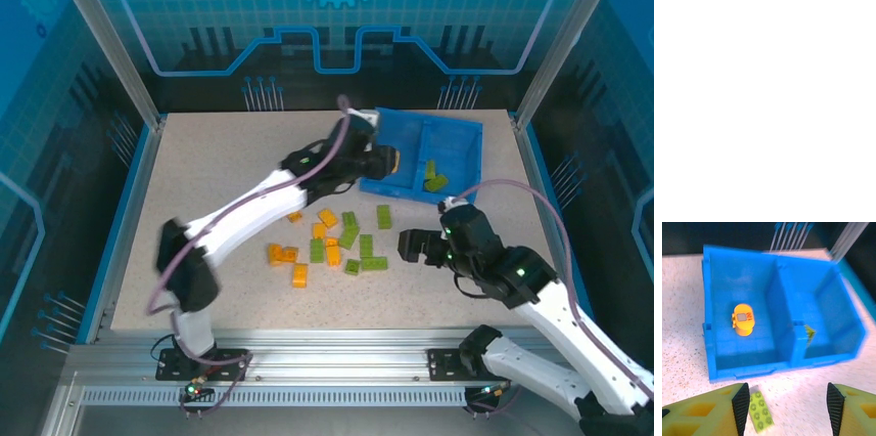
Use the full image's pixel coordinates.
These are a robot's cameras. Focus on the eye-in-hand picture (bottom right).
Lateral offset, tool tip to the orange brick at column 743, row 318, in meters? Left 0.095 meters
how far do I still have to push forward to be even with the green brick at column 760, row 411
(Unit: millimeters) 140 millimeters
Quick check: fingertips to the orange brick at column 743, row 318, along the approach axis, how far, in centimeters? 26.7 centimeters
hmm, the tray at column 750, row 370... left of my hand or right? Left
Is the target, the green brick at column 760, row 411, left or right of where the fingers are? Left
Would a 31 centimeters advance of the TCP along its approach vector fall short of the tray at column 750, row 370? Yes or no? No
